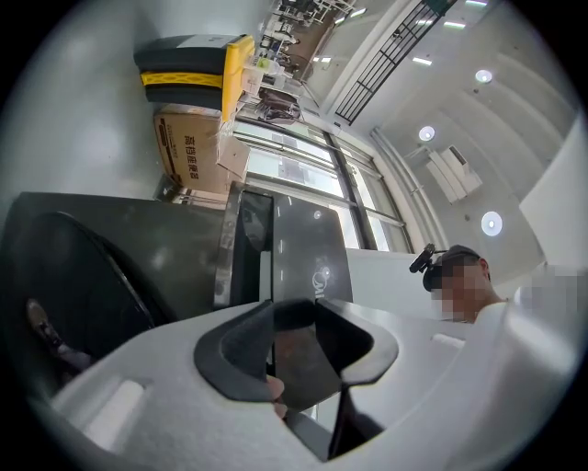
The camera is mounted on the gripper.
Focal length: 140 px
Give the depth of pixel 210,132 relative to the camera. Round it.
68 centimeters or so.
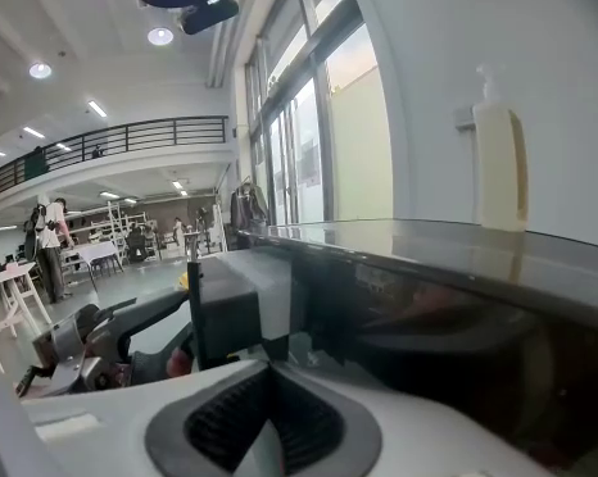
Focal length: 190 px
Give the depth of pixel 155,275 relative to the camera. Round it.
292 centimeters or so.
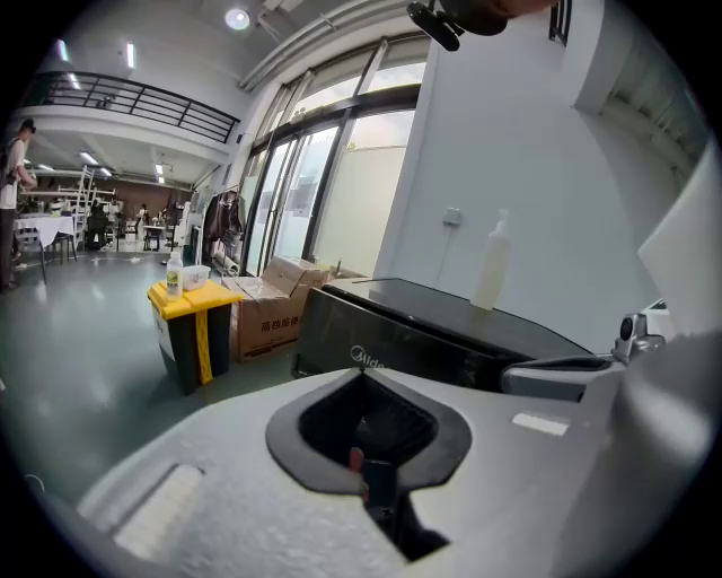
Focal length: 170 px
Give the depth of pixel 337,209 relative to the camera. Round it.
162 centimeters or so.
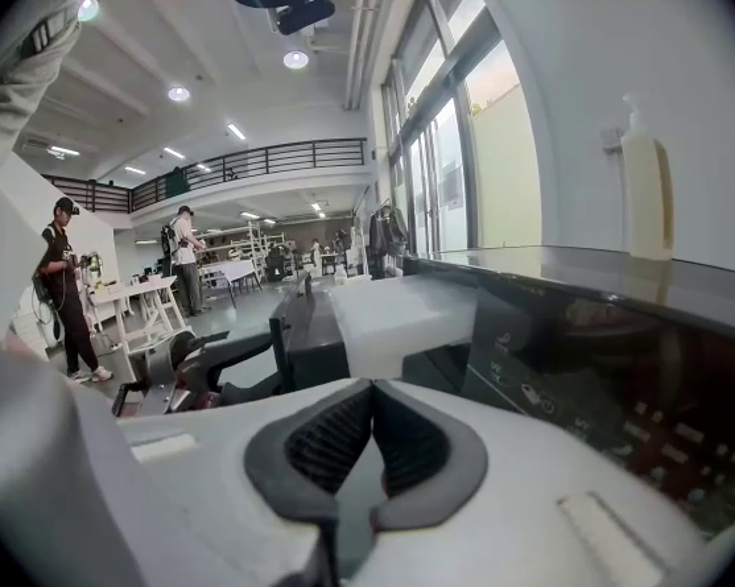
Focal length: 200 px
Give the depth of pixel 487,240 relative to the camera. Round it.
154 centimeters or so.
